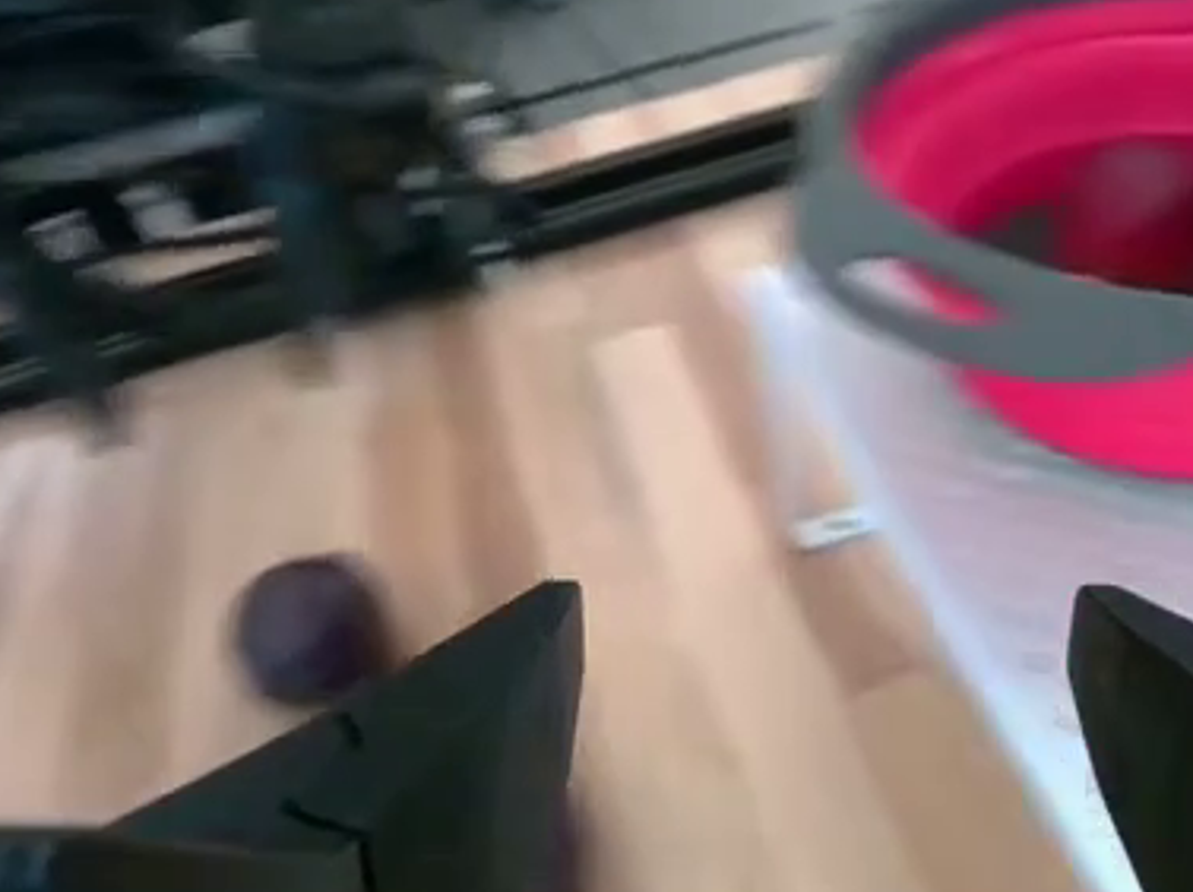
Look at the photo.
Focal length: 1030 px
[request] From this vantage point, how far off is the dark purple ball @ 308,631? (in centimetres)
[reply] 39.1
